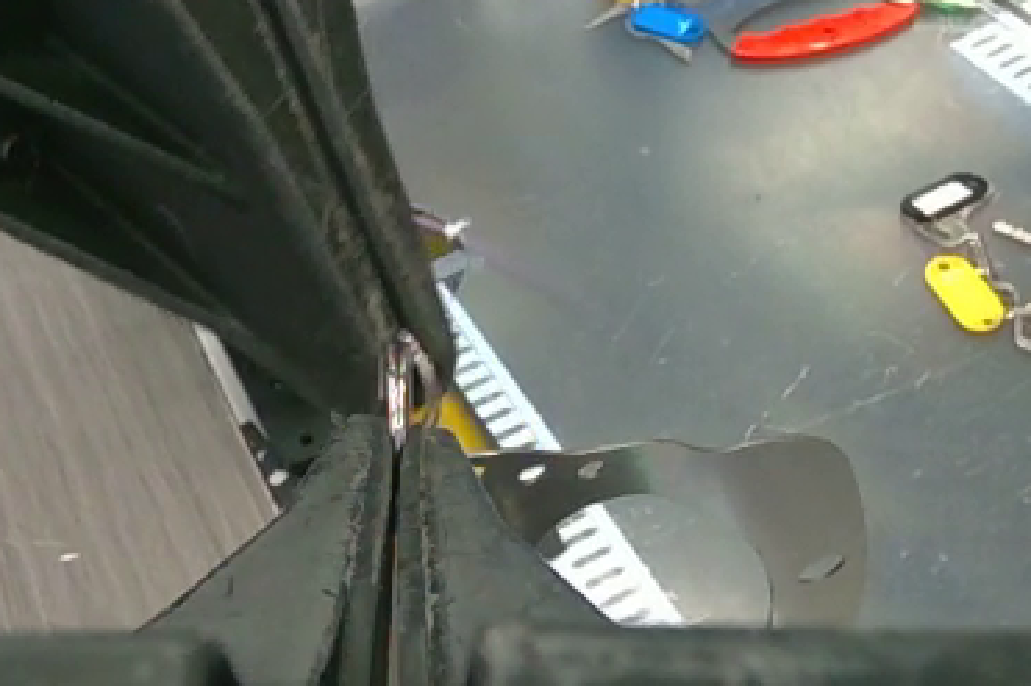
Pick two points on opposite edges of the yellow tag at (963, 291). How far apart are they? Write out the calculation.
True size ≈ 4.7 cm
Edges: (935, 256), (994, 330)
Apparent size = √((994 − 935)² + (330 − 256)²) = 95 px
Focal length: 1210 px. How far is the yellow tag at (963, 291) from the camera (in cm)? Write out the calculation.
Depth = focal length × true size / apparent size = 1210 × 4.7 / 95 = 59.9 cm
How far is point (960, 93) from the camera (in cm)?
67.6
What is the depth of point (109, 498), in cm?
58.1
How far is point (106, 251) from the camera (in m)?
0.181
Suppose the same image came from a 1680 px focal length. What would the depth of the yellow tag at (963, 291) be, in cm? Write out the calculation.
Depth = focal length × true size / apparent size = 1680 × 4.7 / 95 = 83.1 cm
